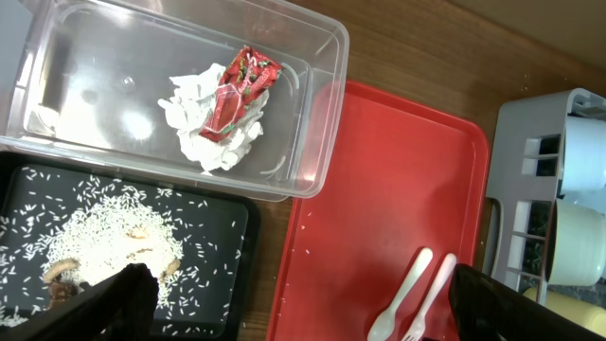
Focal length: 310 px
1. Tell me which of the spot at [49, 166] and the spot at [546, 34] is more distant from the lens.
A: the spot at [546, 34] B: the spot at [49, 166]
A
2. Is the spot at [256, 243] more than 80 cm from where the picture was taken?
A: Yes B: No
B
3. How far off is the spot at [475, 124] from whoever took this picture?
A: 49.5 cm B: 27.0 cm
A
4. Depth comparison between the spot at [389, 167] and the spot at [241, 103]: which is farther?
A: the spot at [241, 103] B: the spot at [389, 167]
B
